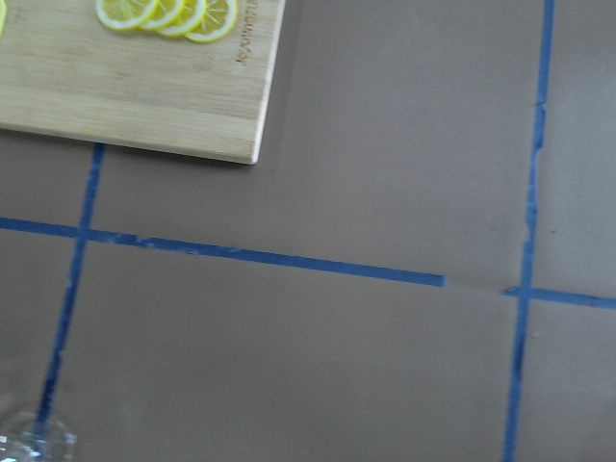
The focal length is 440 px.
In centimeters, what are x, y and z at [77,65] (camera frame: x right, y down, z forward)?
(-20.6, -14.5, 39.4)

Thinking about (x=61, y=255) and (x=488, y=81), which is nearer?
(x=61, y=255)

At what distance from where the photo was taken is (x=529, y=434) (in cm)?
38.2

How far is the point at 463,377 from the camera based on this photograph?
38.6cm

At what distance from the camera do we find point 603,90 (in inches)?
16.53

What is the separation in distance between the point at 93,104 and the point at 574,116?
43.8 centimetres

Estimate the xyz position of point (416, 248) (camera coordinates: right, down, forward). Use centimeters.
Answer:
(9.6, 1.7, 39.8)

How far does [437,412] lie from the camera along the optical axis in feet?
1.255

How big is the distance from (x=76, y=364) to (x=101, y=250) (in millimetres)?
99

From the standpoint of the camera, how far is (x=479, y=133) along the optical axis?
412 millimetres

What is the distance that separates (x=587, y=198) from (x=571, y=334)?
0.407 feet

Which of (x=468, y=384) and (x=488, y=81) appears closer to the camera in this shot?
(x=468, y=384)

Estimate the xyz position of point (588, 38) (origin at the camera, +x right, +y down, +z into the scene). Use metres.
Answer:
(0.269, -0.184, 0.427)

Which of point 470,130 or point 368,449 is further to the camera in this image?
point 470,130

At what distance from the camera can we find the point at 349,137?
0.409 m

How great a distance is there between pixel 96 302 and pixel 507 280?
36.2 cm

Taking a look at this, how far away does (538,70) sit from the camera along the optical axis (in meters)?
0.421

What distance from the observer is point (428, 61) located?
420 millimetres

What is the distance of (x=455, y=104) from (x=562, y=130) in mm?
102

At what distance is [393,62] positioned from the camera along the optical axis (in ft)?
1.376

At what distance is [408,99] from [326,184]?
0.366 ft
